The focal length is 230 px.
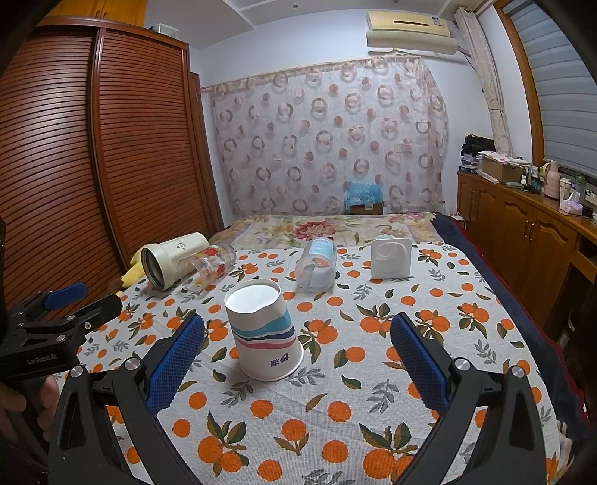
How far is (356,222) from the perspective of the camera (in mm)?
1388

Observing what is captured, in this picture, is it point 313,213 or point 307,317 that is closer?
point 307,317

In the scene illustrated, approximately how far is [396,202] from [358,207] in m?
0.436

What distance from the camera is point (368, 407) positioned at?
0.160 meters

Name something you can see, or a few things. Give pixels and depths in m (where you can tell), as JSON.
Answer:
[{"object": "orange-patterned cloth", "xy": [335, 409], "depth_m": 0.164}, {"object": "paper cup", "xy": [266, 330], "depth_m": 0.187}, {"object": "clear plastic cup", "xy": [316, 268]}]

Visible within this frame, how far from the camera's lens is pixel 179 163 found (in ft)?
3.772

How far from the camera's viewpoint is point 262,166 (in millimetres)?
2192

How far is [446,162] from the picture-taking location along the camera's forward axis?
175.7 cm

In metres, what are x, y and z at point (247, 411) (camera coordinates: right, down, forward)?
(-0.046, 0.147, 0.171)

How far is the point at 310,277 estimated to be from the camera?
1.063 ft

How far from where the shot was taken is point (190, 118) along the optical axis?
117.4 centimetres

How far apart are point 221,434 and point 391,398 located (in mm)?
156

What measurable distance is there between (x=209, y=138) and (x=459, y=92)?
2.620 metres

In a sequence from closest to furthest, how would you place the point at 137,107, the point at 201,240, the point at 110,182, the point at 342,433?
1. the point at 342,433
2. the point at 201,240
3. the point at 110,182
4. the point at 137,107

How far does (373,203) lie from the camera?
193.3cm

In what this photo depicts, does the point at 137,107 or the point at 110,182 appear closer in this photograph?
the point at 110,182

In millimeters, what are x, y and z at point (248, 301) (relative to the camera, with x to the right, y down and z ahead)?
(-42, 43, 193)

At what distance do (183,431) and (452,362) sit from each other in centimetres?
22.3
